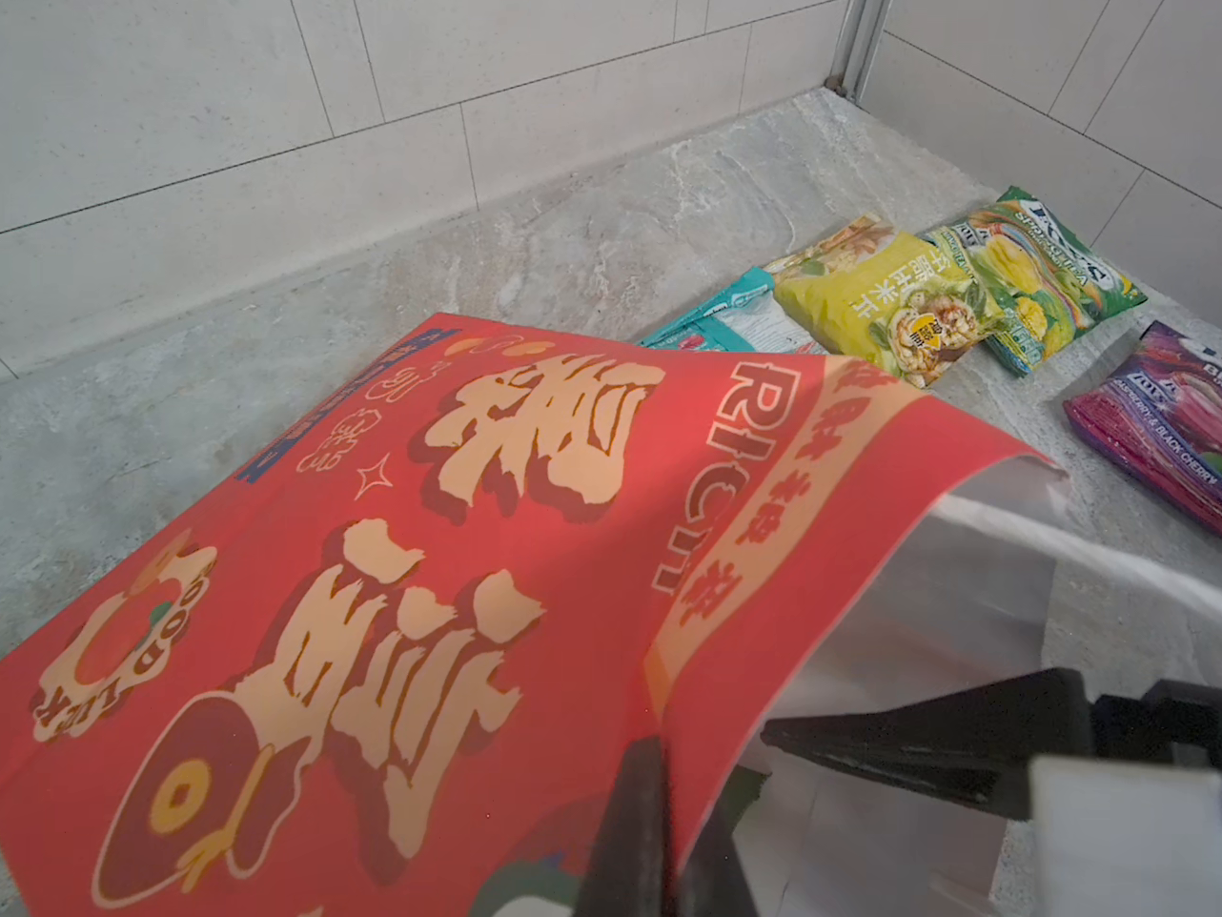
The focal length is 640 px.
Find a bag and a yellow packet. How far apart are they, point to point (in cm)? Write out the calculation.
Bag: pixel (1055, 287), depth ≈ 49.9 cm
Yellow packet: pixel (877, 291), depth ≈ 45.6 cm
Difference in the image plane ≈ 15.5 cm
Depth difference = 49.9 - 45.6 = 4.3 cm
Distance = √(difference in the image plane² + depth difference²) = √(15.5² + 4.3²) = 16.1 cm
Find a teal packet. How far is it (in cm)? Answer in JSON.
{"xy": [737, 323], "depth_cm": 44.3}
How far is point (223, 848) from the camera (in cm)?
14.3
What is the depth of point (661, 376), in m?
0.169
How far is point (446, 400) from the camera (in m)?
0.204
